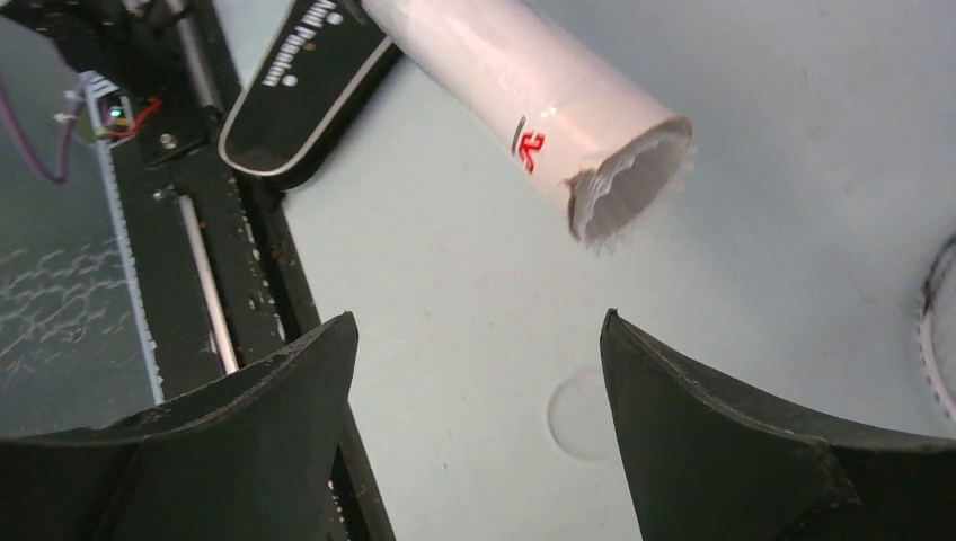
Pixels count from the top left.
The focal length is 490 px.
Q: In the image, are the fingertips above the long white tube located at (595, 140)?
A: no
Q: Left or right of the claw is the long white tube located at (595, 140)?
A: right
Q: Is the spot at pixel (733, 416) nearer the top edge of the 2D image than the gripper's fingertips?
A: no
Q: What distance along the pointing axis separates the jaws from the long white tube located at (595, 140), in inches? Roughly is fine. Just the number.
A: 3
